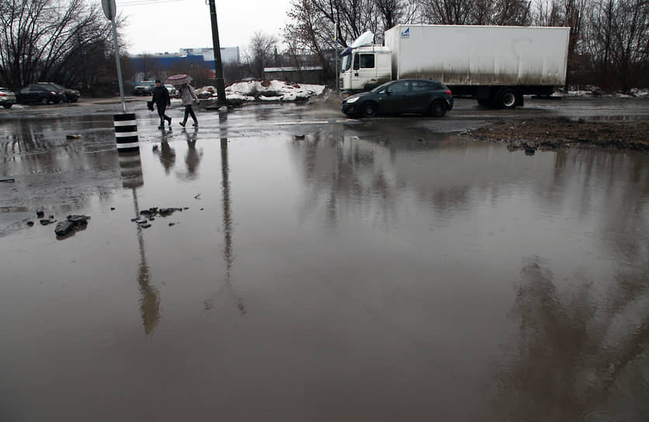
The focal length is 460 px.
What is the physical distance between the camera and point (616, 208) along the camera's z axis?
6094 mm

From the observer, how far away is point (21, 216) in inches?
242

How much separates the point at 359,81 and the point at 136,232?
63.9ft

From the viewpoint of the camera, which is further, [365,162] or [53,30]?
[53,30]

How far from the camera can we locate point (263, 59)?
7606cm

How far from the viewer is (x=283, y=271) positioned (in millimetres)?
4270

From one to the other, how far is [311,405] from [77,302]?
2281mm

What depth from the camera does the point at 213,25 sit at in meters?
24.9

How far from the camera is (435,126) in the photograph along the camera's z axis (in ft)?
52.6

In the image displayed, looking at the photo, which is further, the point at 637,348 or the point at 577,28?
the point at 577,28

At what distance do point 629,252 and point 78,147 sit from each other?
12934mm

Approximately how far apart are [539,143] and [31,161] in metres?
12.0

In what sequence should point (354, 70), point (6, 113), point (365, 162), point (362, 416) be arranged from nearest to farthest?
point (362, 416) < point (365, 162) < point (354, 70) < point (6, 113)

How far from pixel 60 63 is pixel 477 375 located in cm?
5792

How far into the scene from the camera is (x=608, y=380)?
276 cm

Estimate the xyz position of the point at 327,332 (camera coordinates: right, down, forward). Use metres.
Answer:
(0.02, 0.86, 3.29)

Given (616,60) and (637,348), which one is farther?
(616,60)

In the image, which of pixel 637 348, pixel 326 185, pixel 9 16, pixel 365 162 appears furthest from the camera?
pixel 9 16

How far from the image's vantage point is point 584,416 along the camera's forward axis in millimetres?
2490

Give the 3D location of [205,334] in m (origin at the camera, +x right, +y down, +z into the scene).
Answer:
(-0.85, 0.88, 3.28)

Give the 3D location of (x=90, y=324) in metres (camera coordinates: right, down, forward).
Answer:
(-1.73, 0.84, 3.43)

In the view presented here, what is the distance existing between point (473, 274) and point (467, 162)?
565 cm

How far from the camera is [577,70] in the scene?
43.8 m
